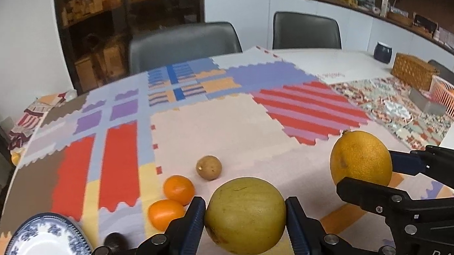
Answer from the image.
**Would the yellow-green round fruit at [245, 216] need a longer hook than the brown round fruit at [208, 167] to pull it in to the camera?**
No.

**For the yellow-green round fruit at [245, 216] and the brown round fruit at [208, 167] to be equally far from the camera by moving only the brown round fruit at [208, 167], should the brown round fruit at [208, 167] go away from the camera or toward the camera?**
Toward the camera.

